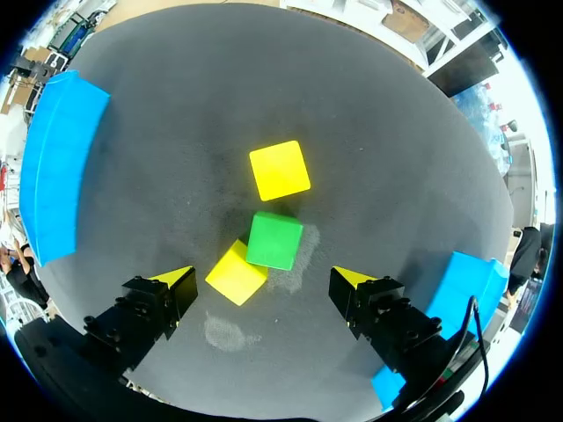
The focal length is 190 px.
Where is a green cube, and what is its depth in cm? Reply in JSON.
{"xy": [274, 240], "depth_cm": 10.5}
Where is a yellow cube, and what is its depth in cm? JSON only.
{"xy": [236, 273], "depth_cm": 10.6}
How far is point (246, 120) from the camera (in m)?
0.127
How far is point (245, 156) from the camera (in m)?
0.129
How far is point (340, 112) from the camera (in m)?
0.124
